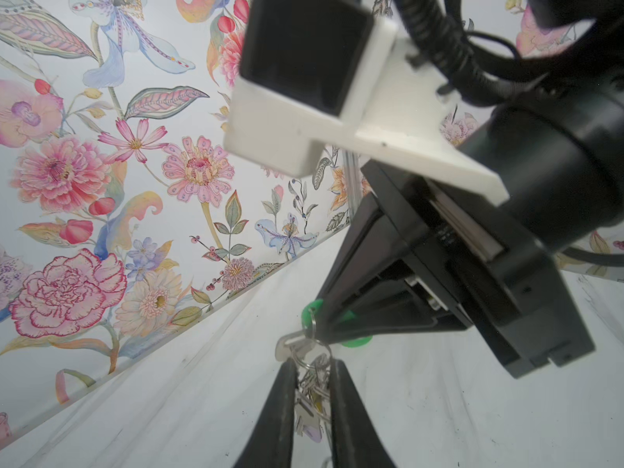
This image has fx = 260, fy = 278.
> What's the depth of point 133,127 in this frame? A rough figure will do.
Approx. 477 mm
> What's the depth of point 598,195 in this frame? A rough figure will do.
Approx. 87 mm
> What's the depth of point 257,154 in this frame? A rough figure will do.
Approx. 79 mm
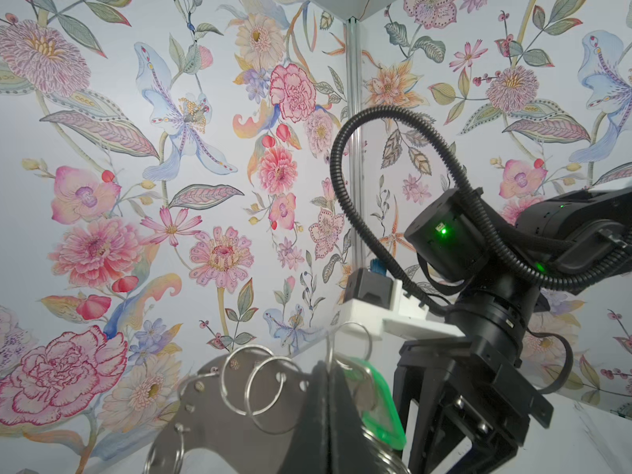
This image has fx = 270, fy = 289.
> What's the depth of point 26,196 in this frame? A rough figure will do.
Approx. 414 mm
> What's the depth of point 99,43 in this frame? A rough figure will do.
Approx. 456 mm
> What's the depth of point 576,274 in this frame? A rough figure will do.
Approx. 190 mm
